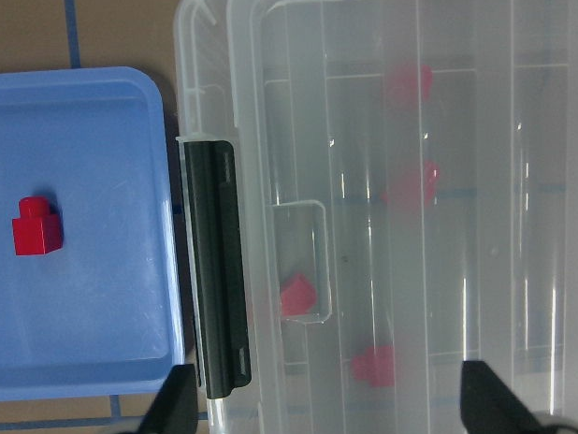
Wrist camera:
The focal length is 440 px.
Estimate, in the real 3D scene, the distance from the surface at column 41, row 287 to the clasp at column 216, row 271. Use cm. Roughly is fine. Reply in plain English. The direct distance between the surface at column 41, row 287 and the clasp at column 216, row 271 works out to 28 centimetres.
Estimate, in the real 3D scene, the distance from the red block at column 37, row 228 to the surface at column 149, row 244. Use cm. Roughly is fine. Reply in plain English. The direct distance between the red block at column 37, row 228 and the surface at column 149, row 244 works out to 10 centimetres.
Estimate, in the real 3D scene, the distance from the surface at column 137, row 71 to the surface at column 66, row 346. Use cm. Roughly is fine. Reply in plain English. The direct distance between the surface at column 137, row 71 and the surface at column 66, row 346 works out to 29 centimetres.
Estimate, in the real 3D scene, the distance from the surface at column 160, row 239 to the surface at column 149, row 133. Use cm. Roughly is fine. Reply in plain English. The direct distance between the surface at column 160, row 239 and the surface at column 149, row 133 works out to 10 centimetres.
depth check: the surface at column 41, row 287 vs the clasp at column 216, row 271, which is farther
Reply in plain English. Of the pair the surface at column 41, row 287 and the clasp at column 216, row 271, the one farther out is the surface at column 41, row 287.
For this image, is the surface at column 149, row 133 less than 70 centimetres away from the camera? yes
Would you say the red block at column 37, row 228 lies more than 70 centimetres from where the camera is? no
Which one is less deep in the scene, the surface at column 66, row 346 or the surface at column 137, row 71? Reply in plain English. For the surface at column 66, row 346 versus the surface at column 137, row 71, closer to the camera is the surface at column 137, row 71.
